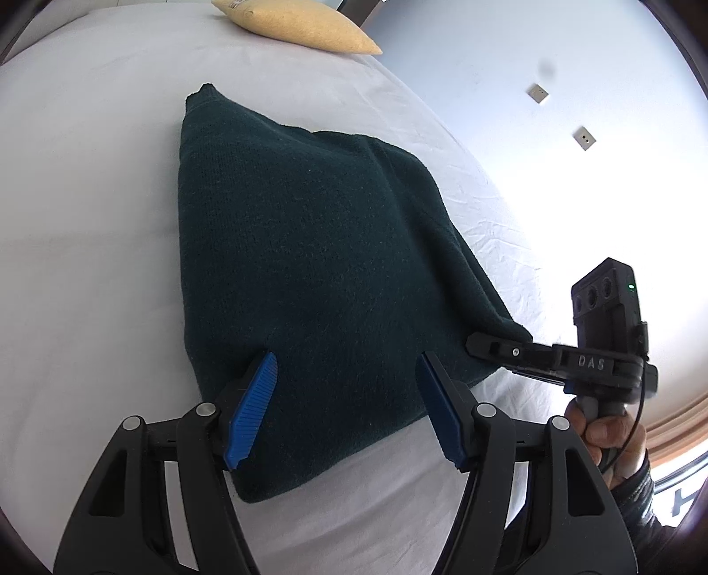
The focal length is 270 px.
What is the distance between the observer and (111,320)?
0.134 meters

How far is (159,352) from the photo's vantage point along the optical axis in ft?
0.479

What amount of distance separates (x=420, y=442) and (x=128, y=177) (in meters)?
0.340

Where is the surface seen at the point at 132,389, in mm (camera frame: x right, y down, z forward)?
(-131, 61, 125)

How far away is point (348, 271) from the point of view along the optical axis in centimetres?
18.6

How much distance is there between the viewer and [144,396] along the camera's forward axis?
0.419 ft

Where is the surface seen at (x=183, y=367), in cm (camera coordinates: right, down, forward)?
(-10.3, 4.9, 15.0)

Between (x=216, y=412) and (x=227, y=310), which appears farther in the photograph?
(x=227, y=310)

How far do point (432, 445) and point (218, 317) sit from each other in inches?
7.51

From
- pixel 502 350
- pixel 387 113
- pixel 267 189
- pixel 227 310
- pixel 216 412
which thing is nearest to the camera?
pixel 216 412

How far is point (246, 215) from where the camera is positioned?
15.7 cm

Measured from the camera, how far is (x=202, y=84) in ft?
0.903

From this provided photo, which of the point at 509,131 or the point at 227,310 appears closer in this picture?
the point at 227,310

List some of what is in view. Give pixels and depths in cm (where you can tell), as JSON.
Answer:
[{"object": "dark green knitted garment", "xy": [319, 274], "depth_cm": 17.2}, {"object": "white bed sheet", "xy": [79, 212]}]

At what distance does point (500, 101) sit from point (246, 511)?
7.209 feet

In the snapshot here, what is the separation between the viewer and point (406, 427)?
19.6 cm

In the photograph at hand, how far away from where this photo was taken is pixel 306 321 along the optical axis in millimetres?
160

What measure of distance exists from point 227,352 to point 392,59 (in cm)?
274.8
